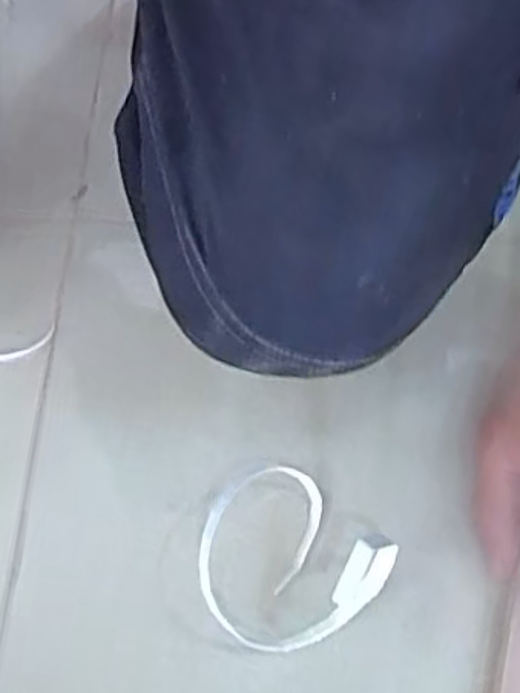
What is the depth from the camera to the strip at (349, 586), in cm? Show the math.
Edges: (210, 502), (355, 617)
Actual span parallel to the image plane ~ 8.3 cm
Span in the image = sqrt((355 - 210)**2 + (617 - 502)**2) = 185 px
Focal length ~ 880 px
Depth = focal length * actual span / span in the image = 880 * 8.3 / 185 = 39.5 cm
